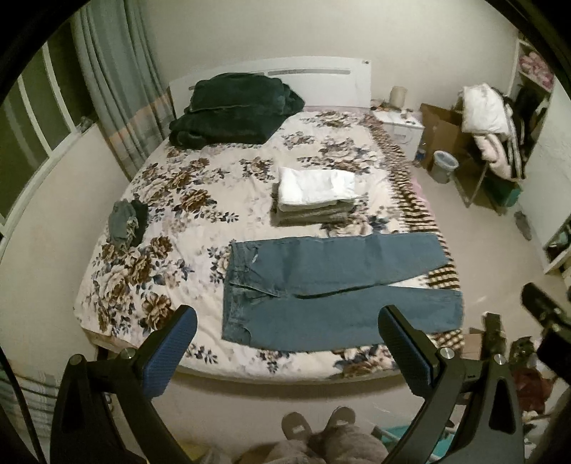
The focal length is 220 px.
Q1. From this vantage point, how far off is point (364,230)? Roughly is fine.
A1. Approx. 82 centimetres

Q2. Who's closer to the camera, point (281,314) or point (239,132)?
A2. Point (281,314)

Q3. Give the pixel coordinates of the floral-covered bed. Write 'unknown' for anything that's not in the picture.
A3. (200,200)

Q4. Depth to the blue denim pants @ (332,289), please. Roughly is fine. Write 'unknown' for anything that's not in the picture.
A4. Approx. 70 centimetres

